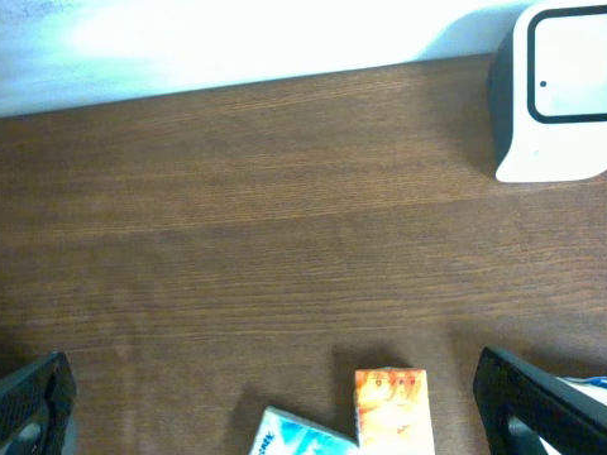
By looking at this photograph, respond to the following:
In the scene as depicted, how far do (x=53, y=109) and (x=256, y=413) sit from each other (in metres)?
0.38

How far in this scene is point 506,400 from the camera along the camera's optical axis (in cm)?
8.4

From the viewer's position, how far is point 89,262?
38.1 centimetres

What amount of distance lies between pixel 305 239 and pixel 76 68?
0.905ft

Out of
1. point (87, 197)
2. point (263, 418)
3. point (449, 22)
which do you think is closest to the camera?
point (263, 418)

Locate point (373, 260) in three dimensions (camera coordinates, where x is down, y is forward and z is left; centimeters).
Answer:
(3.0, 36.8, -6.1)

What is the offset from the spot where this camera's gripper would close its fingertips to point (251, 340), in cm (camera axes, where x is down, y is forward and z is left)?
(6.4, 25.9, 3.9)

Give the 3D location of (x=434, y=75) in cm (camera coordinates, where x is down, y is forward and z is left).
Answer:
(-15.2, 41.6, -13.0)

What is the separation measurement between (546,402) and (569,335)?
0.33 m

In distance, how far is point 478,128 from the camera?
398mm

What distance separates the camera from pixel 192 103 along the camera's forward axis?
42.3cm

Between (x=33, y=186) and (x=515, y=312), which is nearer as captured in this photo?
(x=515, y=312)

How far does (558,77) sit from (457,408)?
0.27m

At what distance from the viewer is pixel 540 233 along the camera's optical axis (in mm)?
368

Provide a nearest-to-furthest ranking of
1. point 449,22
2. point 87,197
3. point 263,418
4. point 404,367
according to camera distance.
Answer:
point 263,418
point 404,367
point 449,22
point 87,197

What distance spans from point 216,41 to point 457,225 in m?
0.27

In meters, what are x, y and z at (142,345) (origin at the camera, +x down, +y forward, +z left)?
(0.106, 0.357, 0.144)

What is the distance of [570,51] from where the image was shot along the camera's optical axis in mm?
323

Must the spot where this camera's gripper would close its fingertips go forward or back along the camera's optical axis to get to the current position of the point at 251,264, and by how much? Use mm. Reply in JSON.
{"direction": "forward", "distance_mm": 278}

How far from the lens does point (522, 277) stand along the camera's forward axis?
35.8 cm

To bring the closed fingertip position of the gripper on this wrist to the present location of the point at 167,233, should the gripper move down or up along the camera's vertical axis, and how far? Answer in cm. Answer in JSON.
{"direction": "up", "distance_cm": 2.8}

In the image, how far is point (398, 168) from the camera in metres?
0.39

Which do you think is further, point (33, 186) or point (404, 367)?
point (33, 186)

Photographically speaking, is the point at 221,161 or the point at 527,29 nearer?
the point at 527,29

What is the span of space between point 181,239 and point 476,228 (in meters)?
0.27

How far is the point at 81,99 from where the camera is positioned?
42.4cm

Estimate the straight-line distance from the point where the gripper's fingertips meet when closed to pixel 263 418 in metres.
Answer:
0.25
